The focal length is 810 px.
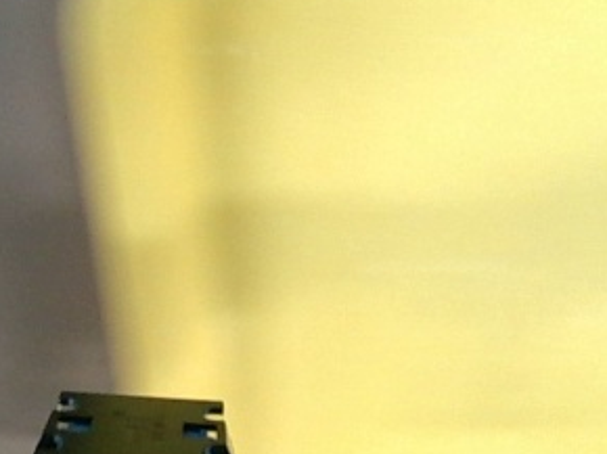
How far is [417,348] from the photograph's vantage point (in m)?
0.262

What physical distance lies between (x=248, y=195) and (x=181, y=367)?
0.061 metres

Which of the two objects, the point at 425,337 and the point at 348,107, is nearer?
the point at 348,107

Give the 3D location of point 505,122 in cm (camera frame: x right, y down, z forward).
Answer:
(5.3, -2.8, 22.8)

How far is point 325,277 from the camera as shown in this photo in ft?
0.814

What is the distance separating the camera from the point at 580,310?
258 mm

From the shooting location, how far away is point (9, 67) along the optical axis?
0.210 m

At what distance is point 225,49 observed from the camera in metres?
0.213

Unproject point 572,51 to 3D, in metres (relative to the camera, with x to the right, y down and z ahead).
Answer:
(0.068, -0.045, 0.219)

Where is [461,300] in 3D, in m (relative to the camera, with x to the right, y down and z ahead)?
(0.047, 0.022, 0.254)

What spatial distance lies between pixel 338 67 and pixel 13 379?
14.7cm

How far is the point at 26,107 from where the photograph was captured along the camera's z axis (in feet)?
0.708

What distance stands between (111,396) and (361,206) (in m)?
0.108

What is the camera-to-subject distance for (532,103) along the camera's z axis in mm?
225

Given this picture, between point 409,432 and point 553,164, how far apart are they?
103 mm

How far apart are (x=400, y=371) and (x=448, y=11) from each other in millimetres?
115

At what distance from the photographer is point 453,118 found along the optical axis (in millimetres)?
226

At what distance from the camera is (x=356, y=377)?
0.267 m

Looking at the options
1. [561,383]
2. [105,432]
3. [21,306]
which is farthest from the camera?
[561,383]

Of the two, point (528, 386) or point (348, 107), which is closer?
point (348, 107)

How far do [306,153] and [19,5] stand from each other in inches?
3.41

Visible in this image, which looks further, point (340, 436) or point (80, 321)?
point (340, 436)

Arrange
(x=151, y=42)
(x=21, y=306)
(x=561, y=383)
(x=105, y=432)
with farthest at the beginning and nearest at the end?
1. (x=561, y=383)
2. (x=21, y=306)
3. (x=151, y=42)
4. (x=105, y=432)
